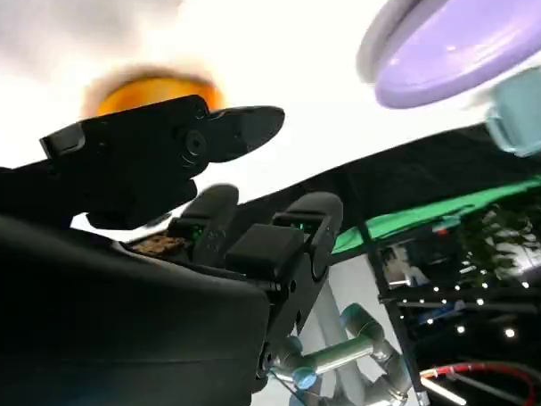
Quick check: how far is point (498, 239) from point (508, 245) (cm)? No need to be exact. Number only.

13

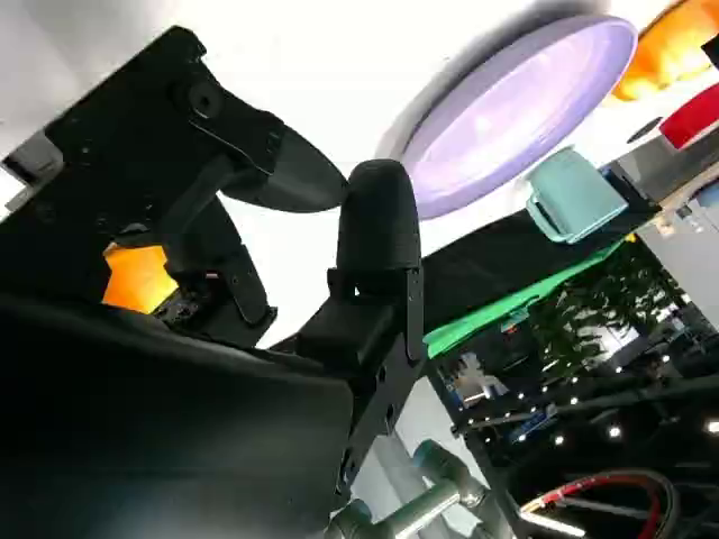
Quick check: how far is point (516, 108) from point (566, 116) (cm)? No need to be exact. Number only.

6

